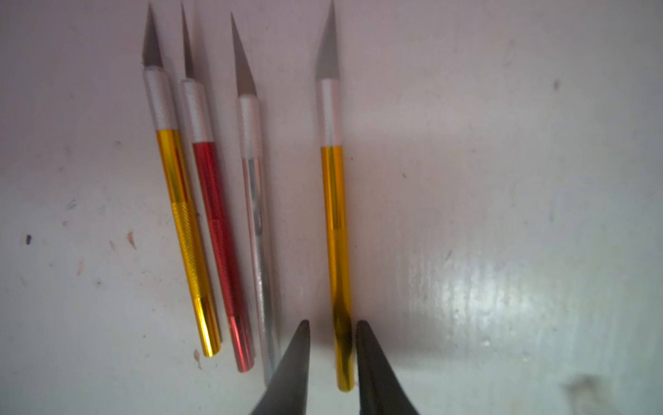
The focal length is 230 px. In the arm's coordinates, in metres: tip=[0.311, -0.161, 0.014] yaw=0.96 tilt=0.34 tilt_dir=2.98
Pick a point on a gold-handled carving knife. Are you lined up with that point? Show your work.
Gold-handled carving knife: pixel (336, 230)
Going straight down, the gripper lands at: (332, 335)
Error right in the picture ≈ 0.002 m
Error up in the picture ≈ 0.043 m
Picture right, in the arm's axes = (cos(yaw), sin(yaw)) = (cos(0.96), sin(0.96)) = (0.574, 0.819)
Picture up, in the arm's axes = (-sin(yaw), cos(yaw)) = (-0.819, 0.574)
Move = error right × picture right + error up × picture up = 0.002 × (0.574, 0.819) + 0.043 × (-0.819, 0.574) = (-0.034, 0.026) m
New position = tip + move = (0.311, -0.161) + (-0.034, 0.026) = (0.277, -0.135) m
Distance to move = √((-0.034)² + 0.026²) = 0.043 m
Lined up (within 0.02 m)? 0.043 ≥ 0.02, so no
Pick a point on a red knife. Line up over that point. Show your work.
Red knife: pixel (219, 230)
Going straight down, the gripper lands at: (332, 335)
Error right in the picture ≈ -0.046 m
Error up in the picture ≈ 0.041 m
Picture right, in the arm's axes = (cos(yaw), sin(yaw)) = (cos(0.96), sin(0.96)) = (0.574, 0.819)
Picture up, in the arm's axes = (-sin(yaw), cos(yaw)) = (-0.819, 0.574)
Move = error right × picture right + error up × picture up = -0.046 × (0.574, 0.819) + 0.041 × (-0.819, 0.574) = (-0.060, -0.014) m
New position = tip + move = (0.311, -0.161) + (-0.060, -0.014) = (0.251, -0.175) m
Distance to move = √((-0.060)² + (-0.014)²) = 0.062 m
Lined up to begin with (within 0.02 m)? 0.062 ≥ 0.02, so no
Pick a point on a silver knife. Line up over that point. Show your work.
Silver knife: pixel (258, 230)
Going straight down, the gripper lands at: (332, 335)
Error right in the picture ≈ -0.029 m
Error up in the picture ≈ 0.042 m
Picture right, in the arm's axes = (cos(yaw), sin(yaw)) = (cos(0.96), sin(0.96)) = (0.574, 0.819)
Picture up, in the arm's axes = (-sin(yaw), cos(yaw)) = (-0.819, 0.574)
Move = error right × picture right + error up × picture up = -0.029 × (0.574, 0.819) + 0.042 × (-0.819, 0.574) = (-0.051, 0.000) m
New position = tip + move = (0.311, -0.161) + (-0.051, 0.000) = (0.260, -0.161) m
Distance to move = √((-0.051)² + 0.000²) = 0.051 m
Lined up to begin with (within 0.02 m)? 0.051 ≥ 0.02, so no
